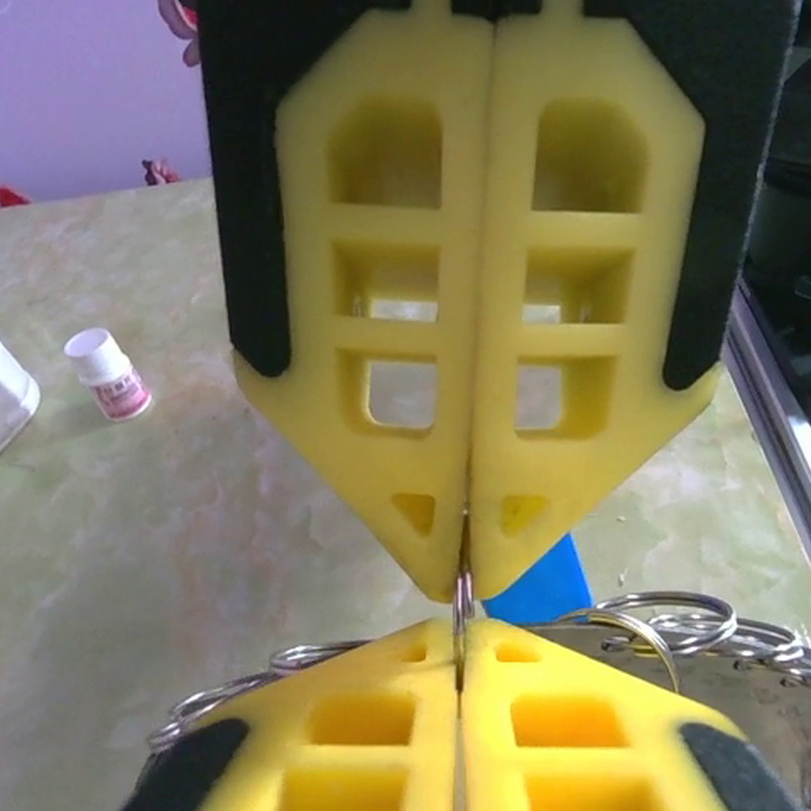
Operator: Robot, how far are your fingertips from the small white bottle at (108, 375) in inches? A rough figure will do. Number only.
Robot: 14
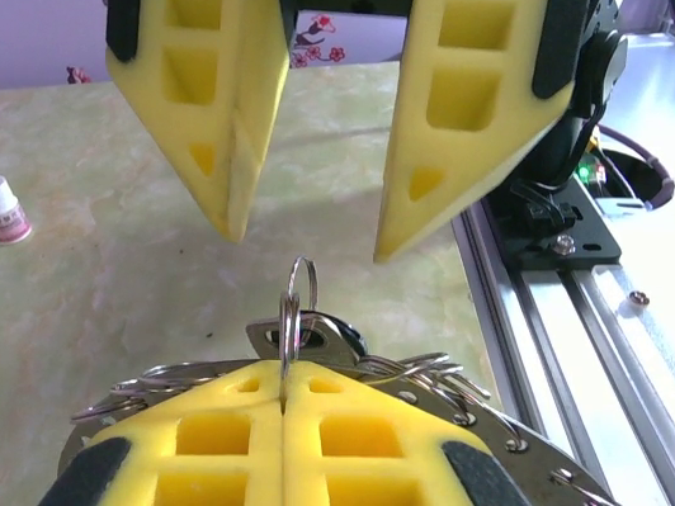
Operator: Robot, how far are your fingertips from the small white bottle at (0, 207) in inches? A rough figure will do. Number only.
Robot: 14
